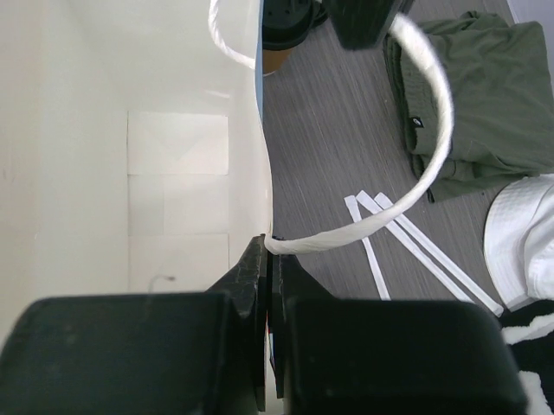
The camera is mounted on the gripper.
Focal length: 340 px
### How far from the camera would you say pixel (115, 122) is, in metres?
Roughly 0.320m from the viewpoint.

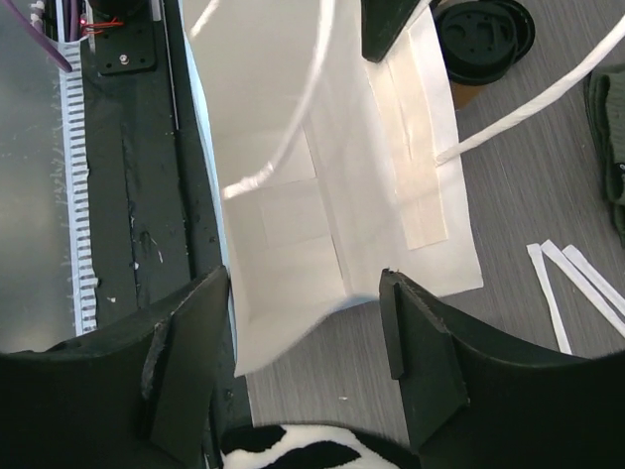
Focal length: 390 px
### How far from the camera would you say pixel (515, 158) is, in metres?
Roughly 0.457m from the viewpoint.

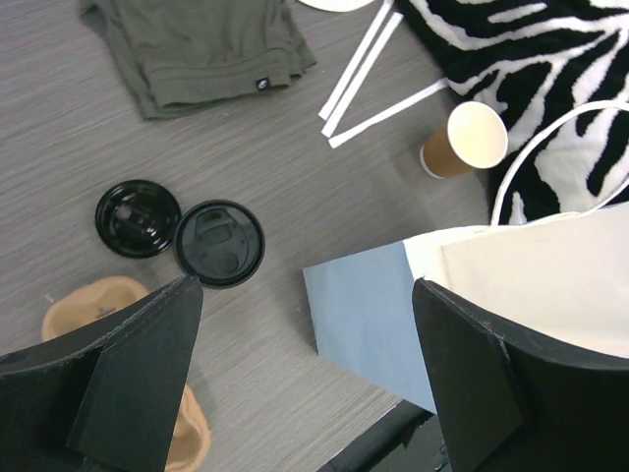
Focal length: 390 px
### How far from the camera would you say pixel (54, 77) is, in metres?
Roughly 0.448m from the viewpoint.

